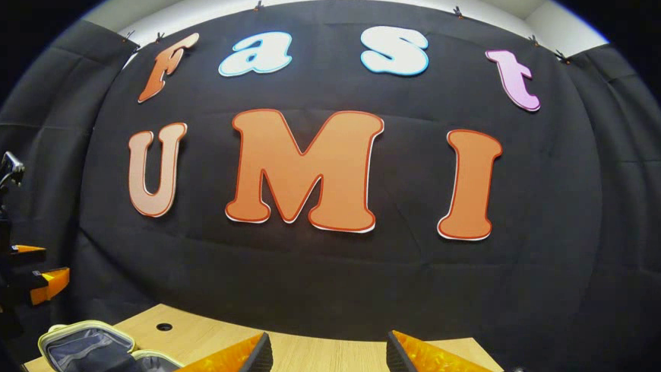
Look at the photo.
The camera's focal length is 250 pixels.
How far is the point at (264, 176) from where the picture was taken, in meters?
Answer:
0.575m.
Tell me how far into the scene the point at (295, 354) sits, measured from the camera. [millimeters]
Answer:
493mm.
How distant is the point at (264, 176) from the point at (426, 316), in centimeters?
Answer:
60.7cm.
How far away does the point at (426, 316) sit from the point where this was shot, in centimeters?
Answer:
54.7cm.
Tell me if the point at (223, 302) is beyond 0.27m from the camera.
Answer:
Yep.
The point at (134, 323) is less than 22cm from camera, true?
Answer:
Nope.
